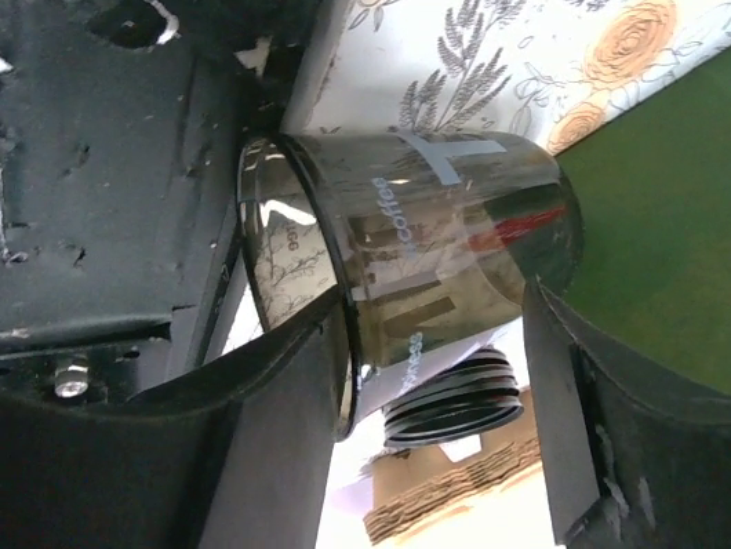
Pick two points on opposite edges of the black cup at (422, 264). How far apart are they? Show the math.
True span ~ 7.1 cm
Endpoints: (339, 135), (476, 348)
Span in the image = sqrt((476 - 339)**2 + (348 - 135)**2) = 253 px
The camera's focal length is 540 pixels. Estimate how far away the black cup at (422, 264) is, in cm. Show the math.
Depth = focal length * true span / span in the image = 540 * 7.1 / 253 = 15.2 cm
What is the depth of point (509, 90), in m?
0.191
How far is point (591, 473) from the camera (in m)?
0.076
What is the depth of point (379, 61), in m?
0.158
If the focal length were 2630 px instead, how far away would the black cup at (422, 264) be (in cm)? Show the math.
Depth = focal length * true span / span in the image = 2630 * 7.1 / 253 = 73.8 cm
